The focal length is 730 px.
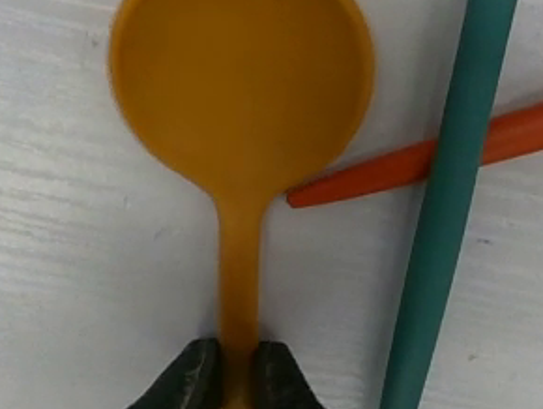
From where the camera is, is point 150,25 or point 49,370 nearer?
point 150,25

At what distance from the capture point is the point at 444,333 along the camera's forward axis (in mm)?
146

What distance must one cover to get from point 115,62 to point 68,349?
6.1 centimetres

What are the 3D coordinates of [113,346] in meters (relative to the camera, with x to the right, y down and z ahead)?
(-0.032, 0.029, 0.146)

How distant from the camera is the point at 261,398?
0.390 feet

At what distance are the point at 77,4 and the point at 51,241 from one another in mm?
43

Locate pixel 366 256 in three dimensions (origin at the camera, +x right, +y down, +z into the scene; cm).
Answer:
(1.8, 1.0, 14.0)

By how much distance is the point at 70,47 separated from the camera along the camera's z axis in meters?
0.12

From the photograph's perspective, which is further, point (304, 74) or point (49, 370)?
point (49, 370)

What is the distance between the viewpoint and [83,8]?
12.2 cm

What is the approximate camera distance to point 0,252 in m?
0.14

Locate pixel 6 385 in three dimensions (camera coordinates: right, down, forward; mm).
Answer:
(-55, 38, 148)

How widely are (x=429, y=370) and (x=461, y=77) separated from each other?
0.06m

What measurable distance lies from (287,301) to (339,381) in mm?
22

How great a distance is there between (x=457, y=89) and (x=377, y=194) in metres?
0.02

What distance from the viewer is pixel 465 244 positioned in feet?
0.46

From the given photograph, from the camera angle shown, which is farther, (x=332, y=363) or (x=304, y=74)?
(x=332, y=363)

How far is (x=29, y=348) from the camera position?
14.5 cm

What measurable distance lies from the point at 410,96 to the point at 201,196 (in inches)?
1.61

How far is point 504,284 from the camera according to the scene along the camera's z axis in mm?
143

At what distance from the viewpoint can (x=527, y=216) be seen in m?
0.14
